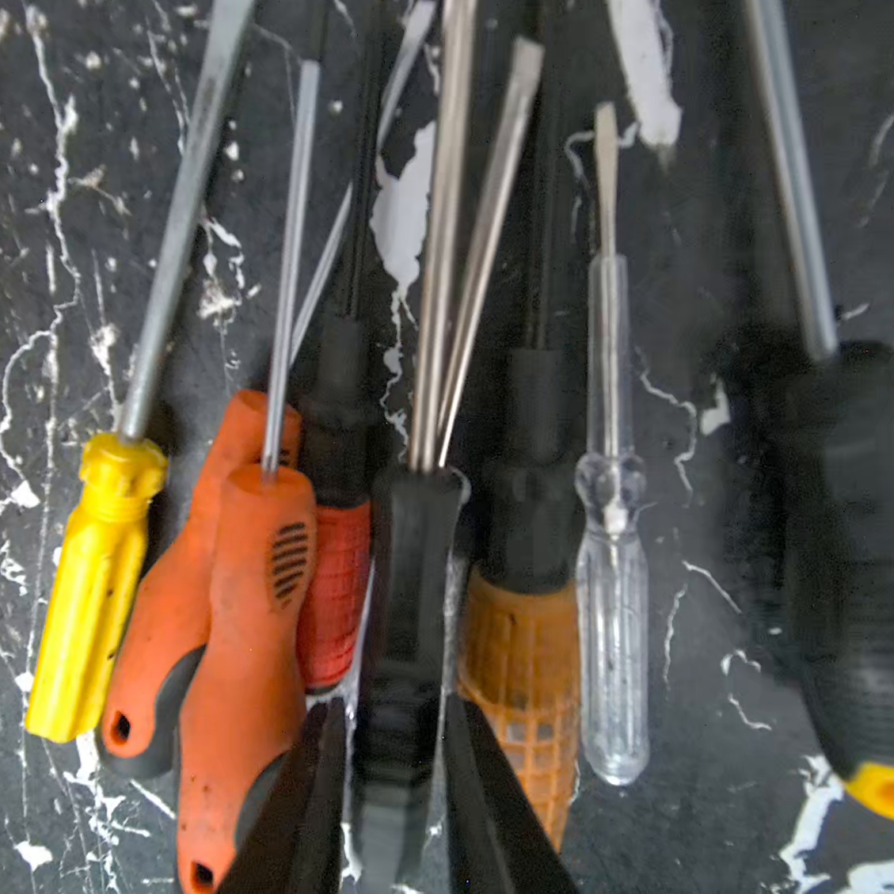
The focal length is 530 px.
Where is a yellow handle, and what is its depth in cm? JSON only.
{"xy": [89, 599], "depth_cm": 11.1}
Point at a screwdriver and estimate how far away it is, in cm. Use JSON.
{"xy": [880, 667], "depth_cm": 9.5}
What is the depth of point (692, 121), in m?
0.093
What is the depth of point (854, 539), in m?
0.095
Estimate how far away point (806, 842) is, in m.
0.136
